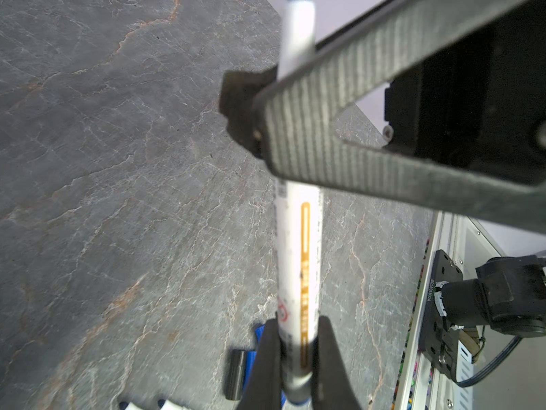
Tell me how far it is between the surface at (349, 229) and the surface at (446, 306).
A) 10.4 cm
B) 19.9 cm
B
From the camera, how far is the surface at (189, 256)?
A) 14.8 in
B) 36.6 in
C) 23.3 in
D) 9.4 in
D
